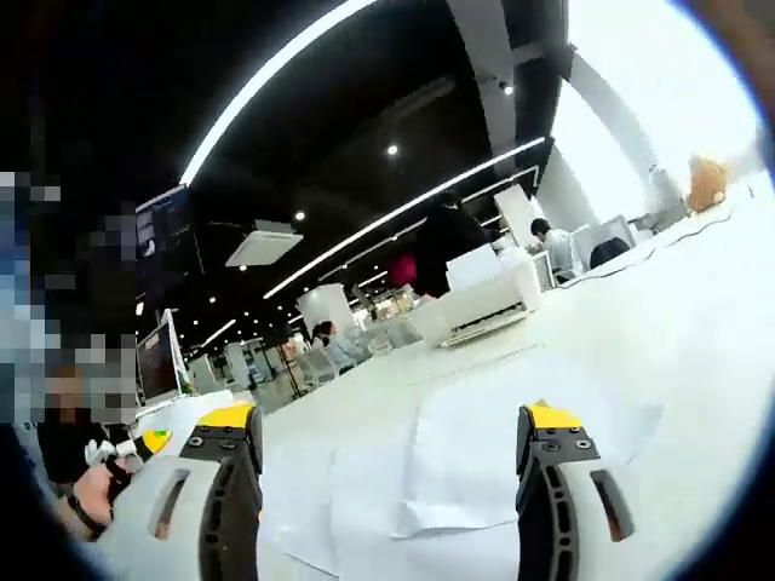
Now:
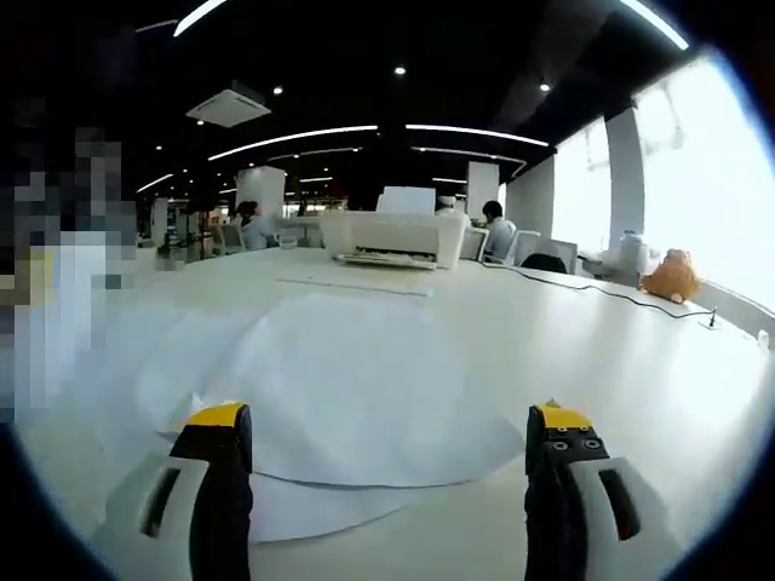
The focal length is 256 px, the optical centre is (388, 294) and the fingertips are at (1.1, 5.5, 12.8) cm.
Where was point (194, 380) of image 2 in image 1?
[394, 490]
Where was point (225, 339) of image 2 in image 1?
[401, 451]
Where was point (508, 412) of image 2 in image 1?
[649, 398]
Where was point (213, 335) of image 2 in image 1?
[384, 451]
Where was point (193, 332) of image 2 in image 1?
[361, 456]
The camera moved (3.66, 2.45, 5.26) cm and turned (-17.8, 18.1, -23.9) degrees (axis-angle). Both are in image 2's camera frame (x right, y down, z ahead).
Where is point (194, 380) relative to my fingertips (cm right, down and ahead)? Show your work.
Match in image 1: (394, 490)
Lens distortion: too large to triangulate
Depth by eye ≈ 14.2 cm
Right of the camera ≈ -14.5 cm
Down from the camera ≈ 6.5 cm
From the fingertips = (right, down, depth) − fingertips = (-14.5, 6.5, 14.2) − (1.1, 5.5, 12.8) = (-15.6, 1.0, 1.4) cm
Between the fingers? no
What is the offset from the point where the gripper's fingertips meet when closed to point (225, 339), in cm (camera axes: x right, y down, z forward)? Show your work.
Match in image 1: (401, 451)
Lens distortion: too large to triangulate
Depth by eye ≈ 21.4 cm
Right of the camera ≈ -16.1 cm
Down from the camera ≈ 4.5 cm
From the fingertips = (right, down, depth) − fingertips = (-16.1, 4.5, 21.4) − (1.1, 5.5, 12.8) = (-17.2, -1.0, 8.6) cm
Between the fingers? no
